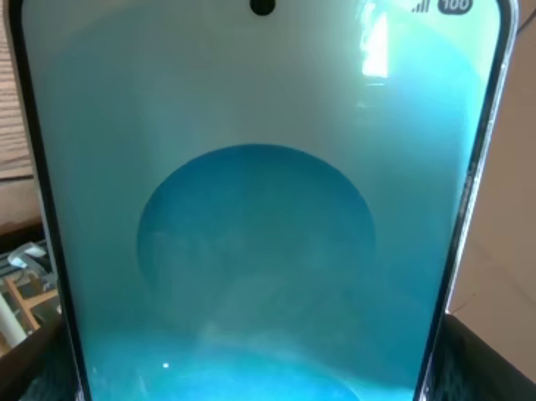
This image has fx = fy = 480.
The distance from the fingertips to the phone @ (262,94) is 2.0 in.
